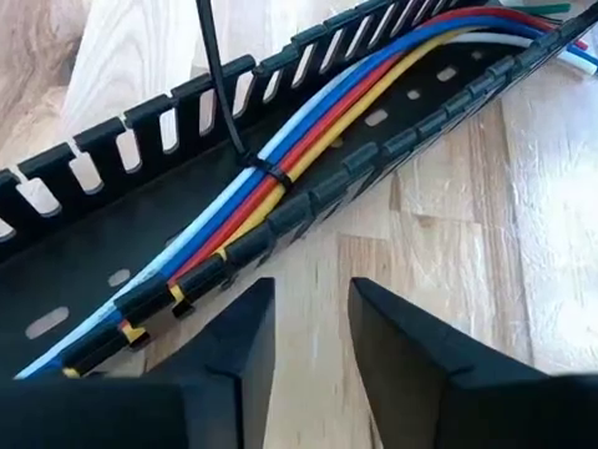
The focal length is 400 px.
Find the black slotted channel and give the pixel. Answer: (67, 213)
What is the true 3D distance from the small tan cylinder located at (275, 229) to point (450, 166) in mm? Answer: No small tan cylinder in view, so I can't say.
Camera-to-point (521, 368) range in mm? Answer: Looks like 63 mm.
